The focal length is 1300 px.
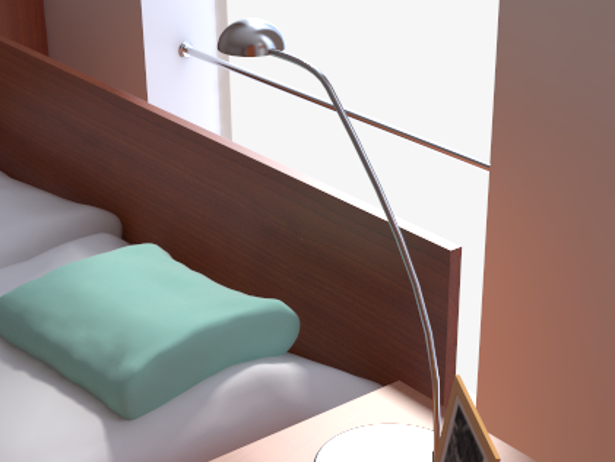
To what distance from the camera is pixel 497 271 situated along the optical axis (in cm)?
181

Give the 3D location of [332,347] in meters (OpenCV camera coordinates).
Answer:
(0.03, 0.16, 1.73)

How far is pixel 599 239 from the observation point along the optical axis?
1.64 meters

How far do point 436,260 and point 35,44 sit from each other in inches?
57.7

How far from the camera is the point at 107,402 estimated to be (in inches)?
57.6

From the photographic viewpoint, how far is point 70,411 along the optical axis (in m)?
1.47

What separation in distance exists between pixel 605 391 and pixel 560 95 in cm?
39

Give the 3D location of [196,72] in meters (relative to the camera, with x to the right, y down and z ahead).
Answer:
(-0.21, -0.30, 2.51)

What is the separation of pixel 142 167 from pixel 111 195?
13 cm

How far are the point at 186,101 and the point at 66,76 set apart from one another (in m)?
0.41

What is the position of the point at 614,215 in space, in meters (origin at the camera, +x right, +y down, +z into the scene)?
(0.38, -0.02, 1.61)

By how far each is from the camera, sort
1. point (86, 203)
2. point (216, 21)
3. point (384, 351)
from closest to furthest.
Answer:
point (384, 351) → point (86, 203) → point (216, 21)

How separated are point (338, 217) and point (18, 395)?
451mm

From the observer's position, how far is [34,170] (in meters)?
2.34

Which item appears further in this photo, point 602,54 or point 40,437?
point 602,54

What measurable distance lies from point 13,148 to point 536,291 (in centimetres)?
109

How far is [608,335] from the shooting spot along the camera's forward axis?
1668 millimetres

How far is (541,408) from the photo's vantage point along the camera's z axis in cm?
181

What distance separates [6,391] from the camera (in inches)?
60.2

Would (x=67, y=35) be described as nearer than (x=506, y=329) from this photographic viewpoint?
No

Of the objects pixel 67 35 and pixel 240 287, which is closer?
pixel 240 287

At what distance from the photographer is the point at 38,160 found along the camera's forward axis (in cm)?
232

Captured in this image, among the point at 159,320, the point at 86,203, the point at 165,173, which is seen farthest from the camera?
the point at 86,203
